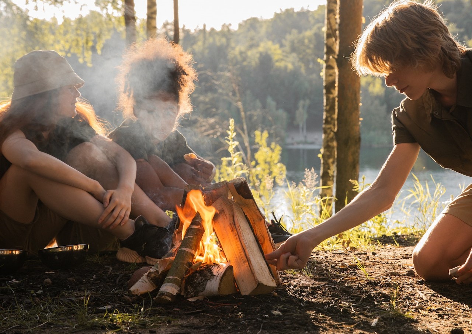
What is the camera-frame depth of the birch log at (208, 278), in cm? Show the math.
Opposite edges: (181, 292), (236, 288)
Physical size across the line of sight ≈ 26.8 cm
Size in the image = sqrt((236 - 181)^2 + (292 - 288)^2) = 55 px
Focal length ≈ 420 px
Depth = focal length * physical size / size in the image = 420 * 26.8 / 55 = 204.7 cm
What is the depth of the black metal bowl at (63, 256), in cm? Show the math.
Opposite edges: (38, 255), (88, 249)
Physical size across the line of sight ≈ 29.2 cm
Size in the image = sqrt((88 - 38)^2 + (255 - 249)^2) = 50 px
Depth = focal length * physical size / size in the image = 420 * 29.2 / 50 = 245.3 cm
